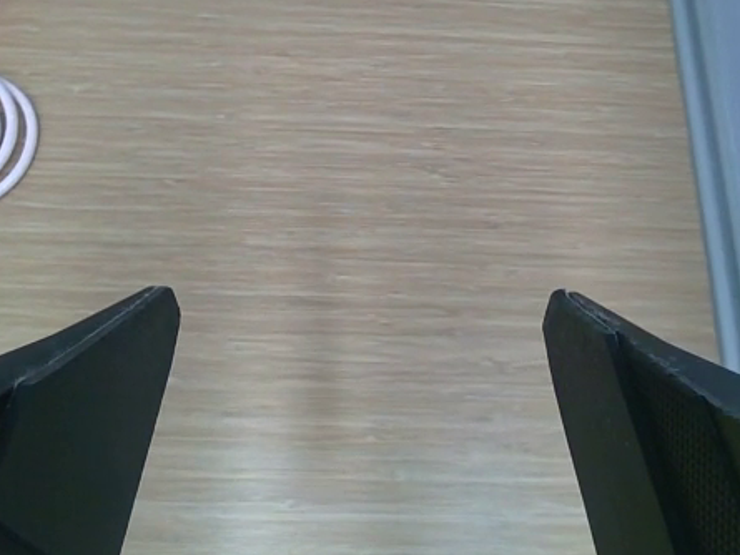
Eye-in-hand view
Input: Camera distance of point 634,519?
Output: 10.2 cm
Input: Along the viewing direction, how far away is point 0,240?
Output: 41.2 cm
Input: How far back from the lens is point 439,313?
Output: 41.7 cm
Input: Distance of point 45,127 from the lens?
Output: 43.0 cm
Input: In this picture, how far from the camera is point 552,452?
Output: 40.1 cm
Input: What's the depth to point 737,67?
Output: 45.1 cm
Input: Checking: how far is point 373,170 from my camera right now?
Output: 43.6 cm
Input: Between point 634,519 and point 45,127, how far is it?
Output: 44.1 cm
